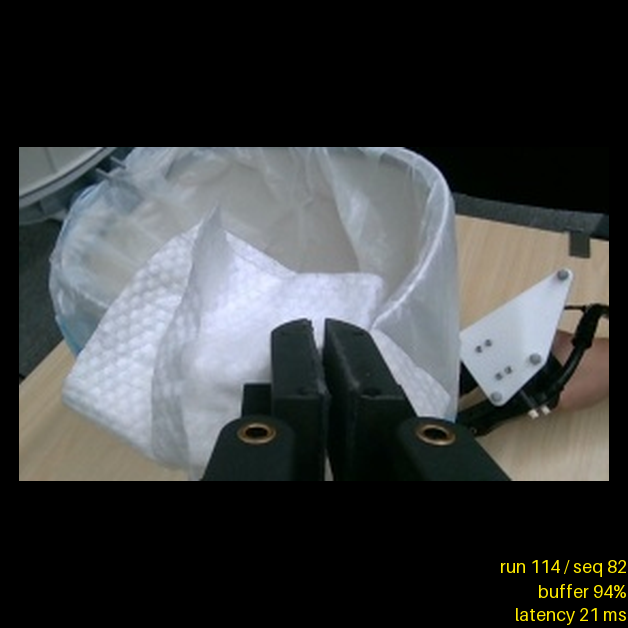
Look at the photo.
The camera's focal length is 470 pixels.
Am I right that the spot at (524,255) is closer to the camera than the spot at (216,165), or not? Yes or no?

no

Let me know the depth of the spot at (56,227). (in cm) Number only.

190.0

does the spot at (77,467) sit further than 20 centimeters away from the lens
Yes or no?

yes

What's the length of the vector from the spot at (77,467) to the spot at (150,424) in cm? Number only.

36.5

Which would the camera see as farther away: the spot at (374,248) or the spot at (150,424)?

spot at (374,248)

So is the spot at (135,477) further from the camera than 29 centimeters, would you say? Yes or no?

yes

